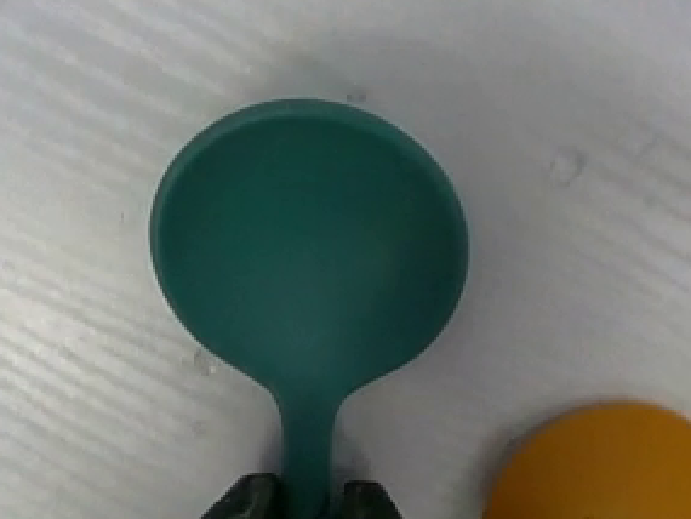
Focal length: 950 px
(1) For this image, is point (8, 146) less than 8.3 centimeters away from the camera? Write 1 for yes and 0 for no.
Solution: 0
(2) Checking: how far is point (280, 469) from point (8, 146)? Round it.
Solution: 6 centimeters
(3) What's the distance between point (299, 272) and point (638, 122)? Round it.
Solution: I'd say 5 centimeters.
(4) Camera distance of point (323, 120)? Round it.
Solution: Approximately 13 centimeters.
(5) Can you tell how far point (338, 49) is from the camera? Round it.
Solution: 13 centimeters, roughly.
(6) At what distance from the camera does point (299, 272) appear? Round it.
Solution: Looks like 13 centimeters.
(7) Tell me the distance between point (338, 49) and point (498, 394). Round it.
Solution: Roughly 5 centimeters.
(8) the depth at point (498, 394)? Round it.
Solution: The depth is 14 centimeters.
